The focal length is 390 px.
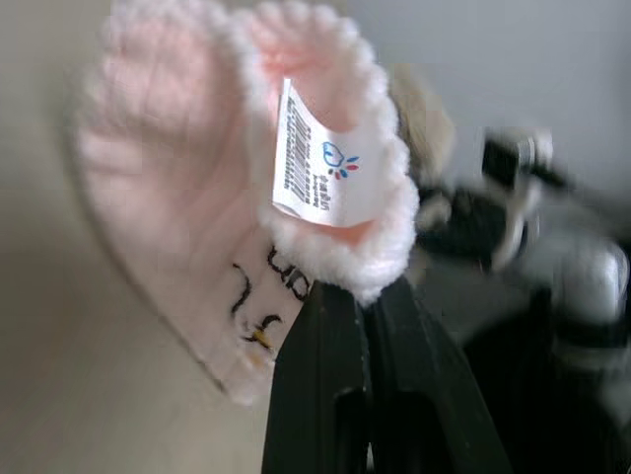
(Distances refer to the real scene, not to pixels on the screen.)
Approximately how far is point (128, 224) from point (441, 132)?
16.58 inches

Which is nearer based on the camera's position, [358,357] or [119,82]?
[358,357]

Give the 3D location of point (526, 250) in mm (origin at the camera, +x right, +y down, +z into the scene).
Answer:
(187, 11, 339)

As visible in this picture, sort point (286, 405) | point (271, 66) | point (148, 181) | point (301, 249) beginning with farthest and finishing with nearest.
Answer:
point (148, 181)
point (271, 66)
point (301, 249)
point (286, 405)

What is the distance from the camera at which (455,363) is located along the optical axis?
2.53 inches

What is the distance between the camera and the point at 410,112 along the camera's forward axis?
0.45 m

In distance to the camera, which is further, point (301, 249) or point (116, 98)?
point (116, 98)

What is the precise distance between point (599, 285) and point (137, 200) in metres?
0.39

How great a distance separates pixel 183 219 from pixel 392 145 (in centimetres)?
10.1

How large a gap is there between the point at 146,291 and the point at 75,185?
6.2cm

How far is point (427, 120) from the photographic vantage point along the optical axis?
47.8 centimetres

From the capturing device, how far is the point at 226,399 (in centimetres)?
19.5

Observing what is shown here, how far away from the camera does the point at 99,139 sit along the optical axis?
0.18 metres

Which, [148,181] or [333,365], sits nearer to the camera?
[333,365]

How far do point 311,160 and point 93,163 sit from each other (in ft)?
0.43

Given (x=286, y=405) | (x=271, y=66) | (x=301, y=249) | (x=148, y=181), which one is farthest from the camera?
(x=148, y=181)

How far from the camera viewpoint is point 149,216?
172 millimetres

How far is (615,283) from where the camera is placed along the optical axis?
1.130ft

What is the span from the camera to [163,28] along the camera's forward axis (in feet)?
0.47

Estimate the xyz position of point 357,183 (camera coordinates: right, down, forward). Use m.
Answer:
(0.011, -0.014, 0.100)

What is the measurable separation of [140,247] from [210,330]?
5.0 cm

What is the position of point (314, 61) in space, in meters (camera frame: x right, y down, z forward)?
(-0.001, -0.057, 0.125)

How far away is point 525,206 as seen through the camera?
319 millimetres
